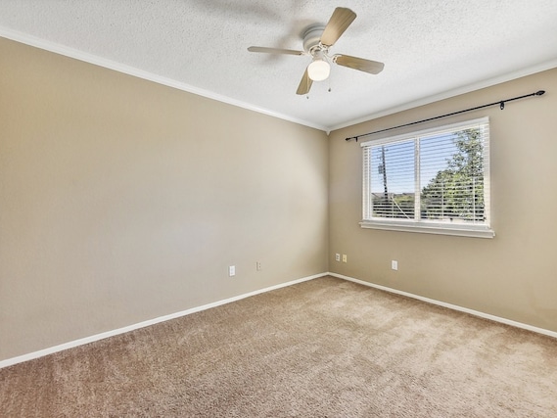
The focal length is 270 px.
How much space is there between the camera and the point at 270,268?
3.74 m

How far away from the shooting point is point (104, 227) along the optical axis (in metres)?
2.50

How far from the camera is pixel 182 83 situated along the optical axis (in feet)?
9.62

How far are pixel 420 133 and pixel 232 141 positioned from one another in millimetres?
2336

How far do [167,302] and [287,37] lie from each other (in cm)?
274

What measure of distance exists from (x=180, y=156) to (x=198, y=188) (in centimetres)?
39

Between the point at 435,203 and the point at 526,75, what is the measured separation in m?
1.47

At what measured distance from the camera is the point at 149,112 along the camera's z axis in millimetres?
2763

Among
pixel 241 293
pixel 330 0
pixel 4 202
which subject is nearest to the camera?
pixel 330 0

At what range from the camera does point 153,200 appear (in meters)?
2.77

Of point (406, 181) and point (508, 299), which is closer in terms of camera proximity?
point (508, 299)

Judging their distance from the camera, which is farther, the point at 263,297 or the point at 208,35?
the point at 263,297

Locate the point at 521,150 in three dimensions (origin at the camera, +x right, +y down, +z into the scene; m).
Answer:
(2.34, -0.57, 2.48)

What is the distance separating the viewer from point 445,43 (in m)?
2.12

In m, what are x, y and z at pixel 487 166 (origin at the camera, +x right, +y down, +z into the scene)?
(2.18, -0.44, 2.70)

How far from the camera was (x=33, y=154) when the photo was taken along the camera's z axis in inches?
87.2

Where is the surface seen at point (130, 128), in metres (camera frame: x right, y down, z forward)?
(-1.40, -0.77, 2.65)

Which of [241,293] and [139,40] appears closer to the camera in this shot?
[139,40]

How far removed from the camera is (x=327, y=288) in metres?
3.78

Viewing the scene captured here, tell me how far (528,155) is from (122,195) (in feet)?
12.6

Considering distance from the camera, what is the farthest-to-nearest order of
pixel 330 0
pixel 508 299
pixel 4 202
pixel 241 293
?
1. pixel 241 293
2. pixel 508 299
3. pixel 4 202
4. pixel 330 0

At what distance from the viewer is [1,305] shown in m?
2.11

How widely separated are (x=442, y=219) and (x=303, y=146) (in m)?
2.17
